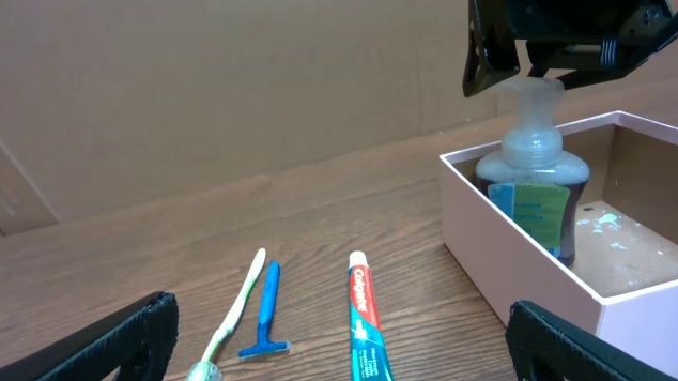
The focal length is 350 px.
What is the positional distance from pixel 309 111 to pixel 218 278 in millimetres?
308

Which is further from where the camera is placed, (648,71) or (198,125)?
(648,71)

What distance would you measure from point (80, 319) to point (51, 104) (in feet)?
1.09

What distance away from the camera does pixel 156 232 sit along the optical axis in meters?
0.51

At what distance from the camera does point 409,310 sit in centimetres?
30.2

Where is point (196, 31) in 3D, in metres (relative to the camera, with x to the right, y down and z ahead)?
(-0.204, -0.227, 0.494)

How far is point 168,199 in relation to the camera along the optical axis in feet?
1.98

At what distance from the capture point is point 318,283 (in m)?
0.35

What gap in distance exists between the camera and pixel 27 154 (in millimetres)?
540

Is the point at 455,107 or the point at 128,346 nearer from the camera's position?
the point at 128,346

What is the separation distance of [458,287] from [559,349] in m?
0.25

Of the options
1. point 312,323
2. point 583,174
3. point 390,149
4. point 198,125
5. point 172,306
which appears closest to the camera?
point 172,306

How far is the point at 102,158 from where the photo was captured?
22.08 inches

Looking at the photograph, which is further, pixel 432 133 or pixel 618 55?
pixel 432 133

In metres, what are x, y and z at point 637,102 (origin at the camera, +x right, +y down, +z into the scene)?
(0.500, -0.148, 0.571)

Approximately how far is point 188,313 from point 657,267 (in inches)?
16.96

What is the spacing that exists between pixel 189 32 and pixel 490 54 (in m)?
0.44

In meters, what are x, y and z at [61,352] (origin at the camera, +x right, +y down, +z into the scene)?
(-0.049, 0.029, 0.061)

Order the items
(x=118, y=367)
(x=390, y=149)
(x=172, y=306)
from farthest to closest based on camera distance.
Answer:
(x=390, y=149), (x=172, y=306), (x=118, y=367)

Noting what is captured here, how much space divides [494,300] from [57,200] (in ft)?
2.22

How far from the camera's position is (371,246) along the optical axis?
38.7 centimetres

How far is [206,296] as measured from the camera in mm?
367

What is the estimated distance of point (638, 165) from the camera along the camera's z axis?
0.32m
